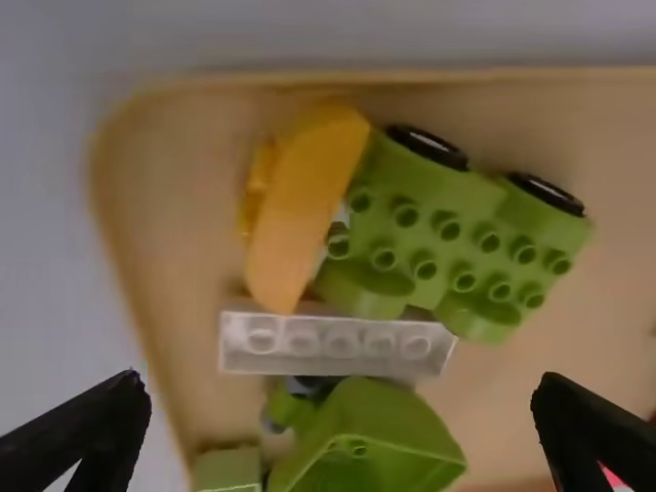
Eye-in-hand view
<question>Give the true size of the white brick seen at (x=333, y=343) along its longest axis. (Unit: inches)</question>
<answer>3.8 inches</answer>
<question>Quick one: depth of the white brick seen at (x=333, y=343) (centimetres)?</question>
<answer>16.3 centimetres</answer>
